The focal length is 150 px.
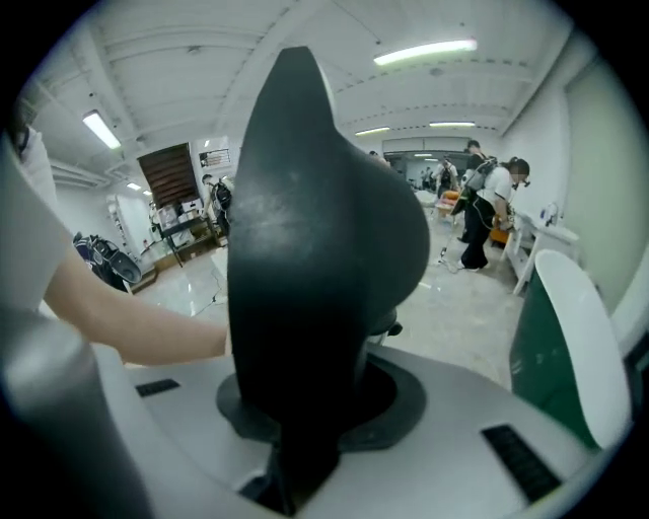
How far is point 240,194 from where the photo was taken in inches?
2.48

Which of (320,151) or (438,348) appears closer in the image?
(320,151)

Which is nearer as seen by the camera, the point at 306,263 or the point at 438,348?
the point at 306,263

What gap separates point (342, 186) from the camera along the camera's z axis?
64 mm

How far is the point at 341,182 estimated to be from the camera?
6.4 centimetres

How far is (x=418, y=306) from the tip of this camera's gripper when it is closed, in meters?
1.390

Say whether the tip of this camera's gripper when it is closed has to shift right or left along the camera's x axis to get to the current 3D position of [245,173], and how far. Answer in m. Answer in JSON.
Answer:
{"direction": "left", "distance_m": 0.031}

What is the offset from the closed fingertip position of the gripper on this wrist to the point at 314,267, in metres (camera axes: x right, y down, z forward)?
(0.002, -0.051, -0.041)

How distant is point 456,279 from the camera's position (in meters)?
1.388

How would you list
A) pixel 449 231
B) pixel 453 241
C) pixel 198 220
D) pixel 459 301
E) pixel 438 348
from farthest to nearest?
1. pixel 198 220
2. pixel 449 231
3. pixel 453 241
4. pixel 459 301
5. pixel 438 348

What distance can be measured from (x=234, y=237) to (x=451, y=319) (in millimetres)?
1493

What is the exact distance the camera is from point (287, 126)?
0.205ft

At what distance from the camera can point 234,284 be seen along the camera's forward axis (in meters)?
0.063

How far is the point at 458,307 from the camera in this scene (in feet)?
3.529

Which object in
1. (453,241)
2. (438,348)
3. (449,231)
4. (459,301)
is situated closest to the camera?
(438,348)

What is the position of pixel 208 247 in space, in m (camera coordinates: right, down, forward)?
(-2.815, -0.338, 3.139)

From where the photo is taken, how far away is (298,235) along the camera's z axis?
6.5cm

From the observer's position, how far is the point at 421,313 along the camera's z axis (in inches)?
44.02

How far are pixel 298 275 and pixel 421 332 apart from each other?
1.268 m

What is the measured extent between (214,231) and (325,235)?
4.099 metres

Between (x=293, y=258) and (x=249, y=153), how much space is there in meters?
0.058

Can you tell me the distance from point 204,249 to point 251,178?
4155 mm

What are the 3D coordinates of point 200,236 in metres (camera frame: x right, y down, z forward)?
(-3.038, -0.612, 3.074)

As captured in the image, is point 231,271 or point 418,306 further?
point 418,306

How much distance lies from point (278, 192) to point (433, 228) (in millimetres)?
3509

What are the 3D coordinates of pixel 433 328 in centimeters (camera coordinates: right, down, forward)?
(81.9, 51.1, 97.1)

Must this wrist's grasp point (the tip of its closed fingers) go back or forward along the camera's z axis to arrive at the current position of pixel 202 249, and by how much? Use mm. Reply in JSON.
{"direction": "forward", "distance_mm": 2923}
